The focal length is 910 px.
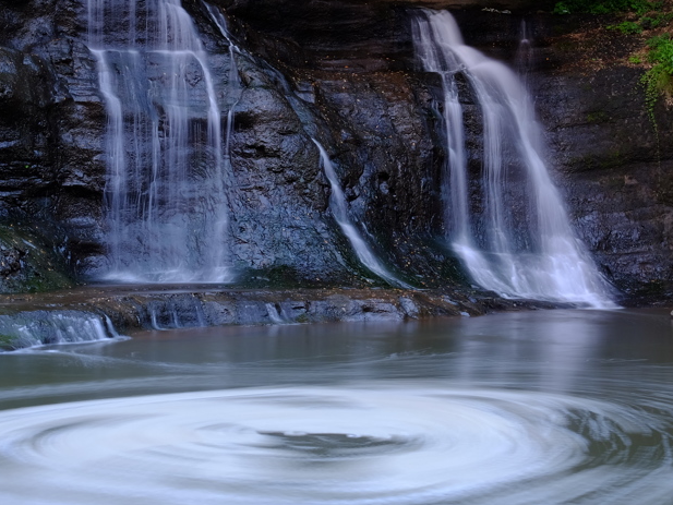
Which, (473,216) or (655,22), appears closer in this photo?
(473,216)

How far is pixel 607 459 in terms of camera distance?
10.7 feet

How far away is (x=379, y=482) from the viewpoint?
2.88m

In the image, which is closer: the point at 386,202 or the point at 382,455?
the point at 382,455

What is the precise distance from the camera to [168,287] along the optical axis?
10.1 meters

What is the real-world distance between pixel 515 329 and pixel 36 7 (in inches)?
339

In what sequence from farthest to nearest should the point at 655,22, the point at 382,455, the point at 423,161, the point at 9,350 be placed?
the point at 655,22
the point at 423,161
the point at 9,350
the point at 382,455

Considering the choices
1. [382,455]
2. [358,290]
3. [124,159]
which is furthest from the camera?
[124,159]

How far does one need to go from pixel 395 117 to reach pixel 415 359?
28.4ft

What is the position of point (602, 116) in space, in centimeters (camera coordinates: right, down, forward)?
(470, -241, 1622)

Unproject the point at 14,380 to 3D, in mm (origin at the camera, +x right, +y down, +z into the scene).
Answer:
(-1909, 756, 5400)

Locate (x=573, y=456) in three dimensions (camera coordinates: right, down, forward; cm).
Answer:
(84, 72, 331)

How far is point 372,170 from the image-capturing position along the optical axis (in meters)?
14.0

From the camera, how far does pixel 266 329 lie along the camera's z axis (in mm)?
8997

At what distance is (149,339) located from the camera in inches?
311

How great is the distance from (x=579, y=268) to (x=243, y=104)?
606 cm

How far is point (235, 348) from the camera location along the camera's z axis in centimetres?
733

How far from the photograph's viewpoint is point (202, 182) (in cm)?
1269

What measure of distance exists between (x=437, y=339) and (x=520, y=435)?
4488 millimetres

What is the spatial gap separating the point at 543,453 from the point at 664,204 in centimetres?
1292

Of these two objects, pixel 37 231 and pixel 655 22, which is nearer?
pixel 37 231

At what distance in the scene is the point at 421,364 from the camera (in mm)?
6374

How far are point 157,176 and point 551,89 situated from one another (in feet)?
25.8
